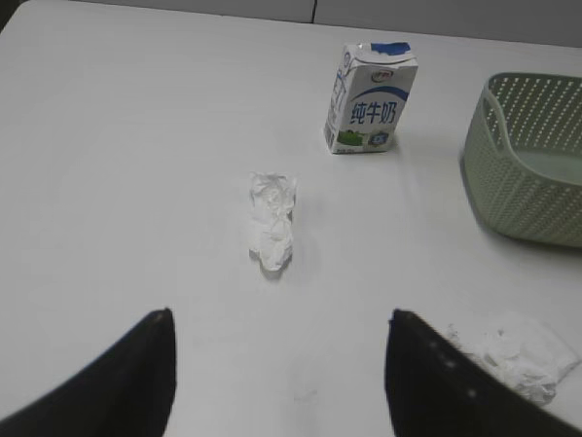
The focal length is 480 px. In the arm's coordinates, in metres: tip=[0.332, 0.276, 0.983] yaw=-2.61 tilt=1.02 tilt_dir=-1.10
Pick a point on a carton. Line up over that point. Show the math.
Carton: at (368, 98)
Where the gripper would land: below the picture
Offset right in the picture ≈ 0.104 m
Offset up in the picture ≈ 0.319 m
Picture right, in the arm's axes = (cos(yaw), sin(yaw)) = (cos(-2.61), sin(-2.61)) = (-0.862, -0.507)
Picture up, in the arm's axes = (-sin(yaw), cos(yaw)) = (0.507, -0.862)
Move = offset right * picture right + offset up * picture up = 0.104 * (-0.862, -0.507) + 0.319 * (0.507, -0.862) = (0.072, -0.328) m
Target = tip + move = (0.332, 0.276) + (0.072, -0.328) = (0.404, -0.052) m
Distance to move = sqrt(0.072^2 + (-0.328)^2) = 0.336 m
Lined up before moving (within 0.02 m)? 0.336 >= 0.02, so no
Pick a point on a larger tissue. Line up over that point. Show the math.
Larger tissue: at (514, 352)
Where the gripper would land: below the picture
Offset right in the picture ≈ 0.200 m
Offset up in the picture ≈ 0.092 m
Picture right, in the arm's axes = (cos(yaw), sin(yaw)) = (cos(-2.61), sin(-2.61)) = (-0.862, -0.507)
Picture up, in the arm's axes = (-sin(yaw), cos(yaw)) = (0.507, -0.862)
Move = offset right * picture right + offset up * picture up = 0.200 * (-0.862, -0.507) + 0.092 * (0.507, -0.862) = (-0.126, -0.181) m
Target = tip + move = (0.332, 0.276) + (-0.126, -0.181) = (0.206, 0.095) m
Distance to move = sqrt((-0.126)^2 + (-0.181)^2) = 0.221 m
Lined up before moving (within 0.02 m)? 0.221 >= 0.02, so no
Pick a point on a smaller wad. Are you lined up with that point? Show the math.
Smaller wad: at (272, 220)
Where the gripper would land: below the picture
Offset right in the picture ≈ 0.019 m
Offset up in the picture ≈ 0.200 m
Picture right, in the arm's axes = (cos(yaw), sin(yaw)) = (cos(-2.61), sin(-2.61)) = (-0.862, -0.507)
Picture up, in the arm's axes = (-sin(yaw), cos(yaw)) = (0.507, -0.862)
Move = offset right * picture right + offset up * picture up = 0.019 * (-0.862, -0.507) + 0.200 * (0.507, -0.862) = (0.085, -0.182) m
Target = tip + move = (0.332, 0.276) + (0.085, -0.182) = (0.417, 0.094) m
Distance to move = sqrt(0.085^2 + (-0.182)^2) = 0.201 m
Lined up (within 0.02 m)? 0.201 >= 0.02, so no
